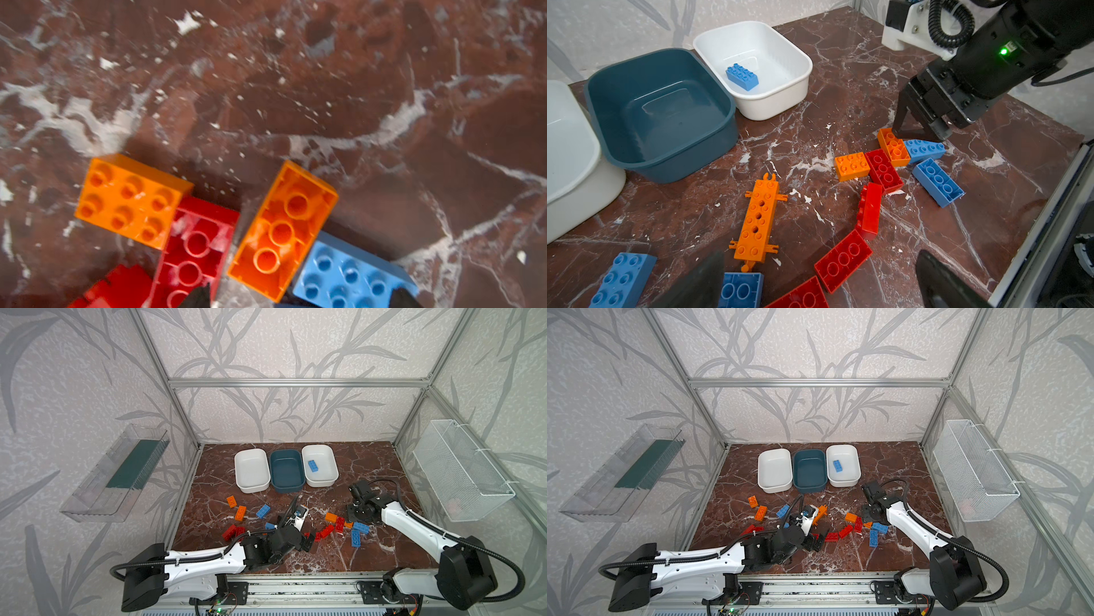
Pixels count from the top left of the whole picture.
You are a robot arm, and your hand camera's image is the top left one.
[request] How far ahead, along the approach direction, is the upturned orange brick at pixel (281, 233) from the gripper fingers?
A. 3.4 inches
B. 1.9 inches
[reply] B
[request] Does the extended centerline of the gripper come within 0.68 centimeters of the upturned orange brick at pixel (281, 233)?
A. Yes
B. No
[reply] B
